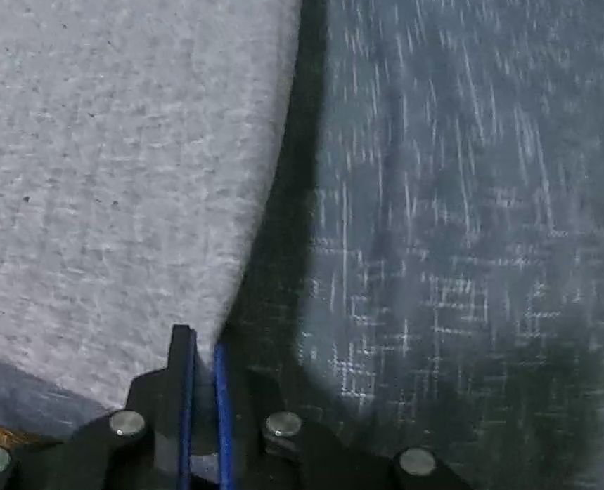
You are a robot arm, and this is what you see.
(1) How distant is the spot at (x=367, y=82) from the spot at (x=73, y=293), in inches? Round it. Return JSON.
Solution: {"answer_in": 6}
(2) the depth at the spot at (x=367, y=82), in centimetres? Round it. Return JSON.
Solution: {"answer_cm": 19}
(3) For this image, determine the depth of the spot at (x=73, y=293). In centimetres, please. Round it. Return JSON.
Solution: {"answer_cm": 16}
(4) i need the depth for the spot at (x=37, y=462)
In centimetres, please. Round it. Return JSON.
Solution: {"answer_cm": 7}
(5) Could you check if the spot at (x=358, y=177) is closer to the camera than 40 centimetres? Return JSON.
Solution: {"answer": true}
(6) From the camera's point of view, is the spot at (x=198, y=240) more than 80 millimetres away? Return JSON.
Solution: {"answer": true}
